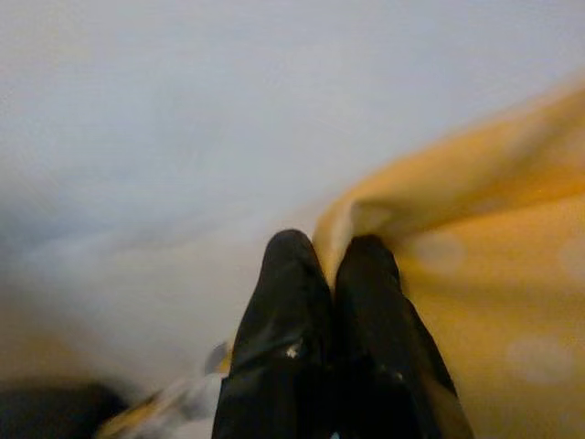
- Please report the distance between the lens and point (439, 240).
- 85 millimetres
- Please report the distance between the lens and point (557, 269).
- 76 millimetres
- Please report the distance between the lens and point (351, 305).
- 66 millimetres
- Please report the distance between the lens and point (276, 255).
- 75 millimetres
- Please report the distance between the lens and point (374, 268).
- 72 millimetres
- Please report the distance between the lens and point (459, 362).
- 80 millimetres
